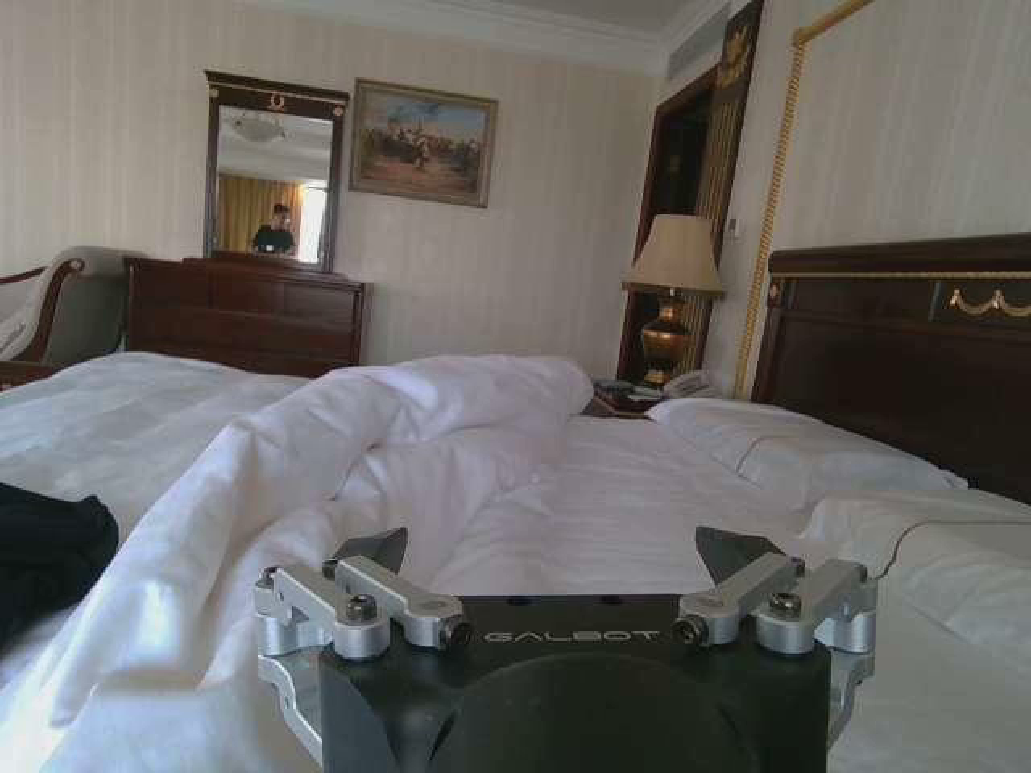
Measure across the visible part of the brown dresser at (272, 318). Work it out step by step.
Physical size ~ 114.1 cm
Edge pixels: (127, 301), (362, 330)
Size in the image = sqrt((362 - 127)**2 + (330 - 301)**2) = 237 px
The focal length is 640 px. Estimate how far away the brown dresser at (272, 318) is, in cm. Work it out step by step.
Depth = focal length * physical size / size in the image = 640 * 114.1 / 237 = 308.1 cm
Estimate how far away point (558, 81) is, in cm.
365.4
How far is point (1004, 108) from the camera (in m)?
1.433
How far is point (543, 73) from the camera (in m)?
3.635
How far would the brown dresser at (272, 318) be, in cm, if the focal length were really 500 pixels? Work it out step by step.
Depth = focal length * physical size / size in the image = 500 * 114.1 / 237 = 240.7 cm
